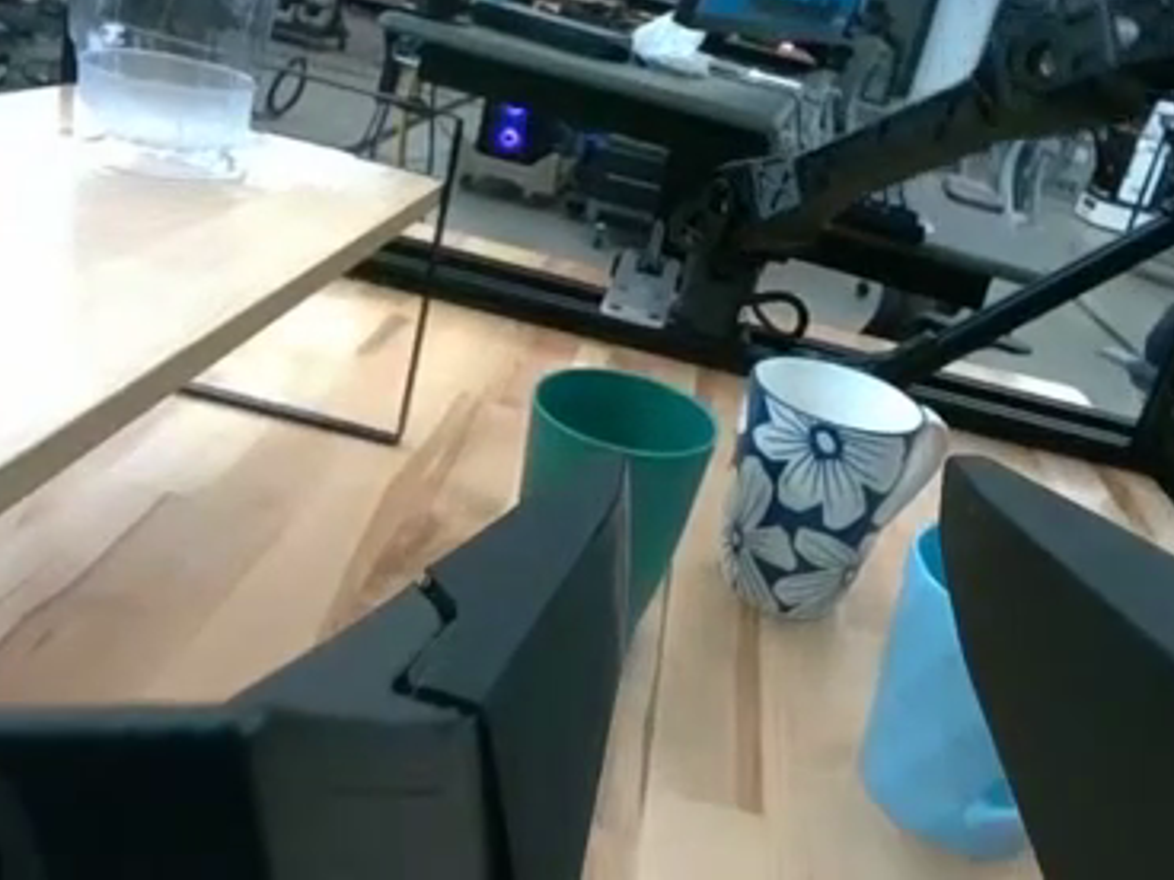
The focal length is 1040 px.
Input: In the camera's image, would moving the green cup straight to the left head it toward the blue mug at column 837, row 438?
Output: no
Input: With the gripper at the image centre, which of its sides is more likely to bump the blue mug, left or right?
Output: right
